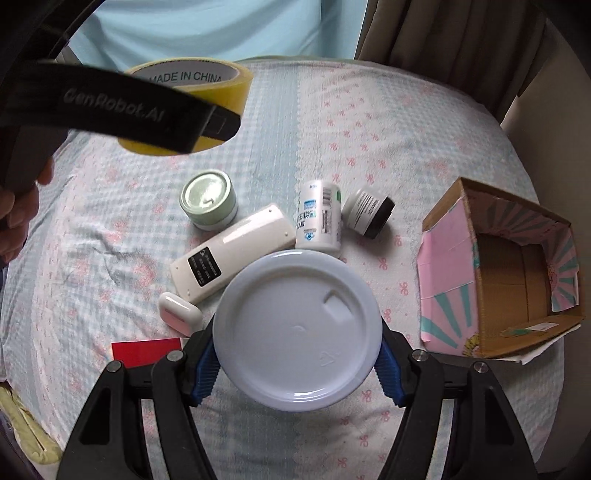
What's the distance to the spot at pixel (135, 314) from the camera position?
23.5 cm.
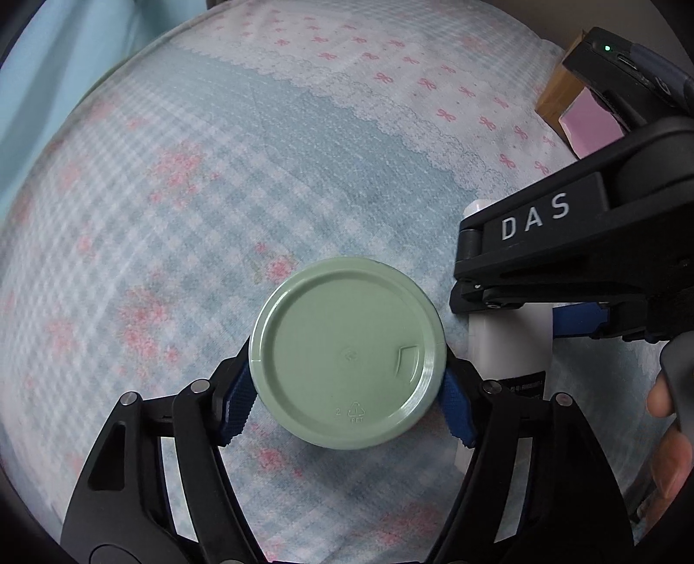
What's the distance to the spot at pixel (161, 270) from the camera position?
13.0 cm.
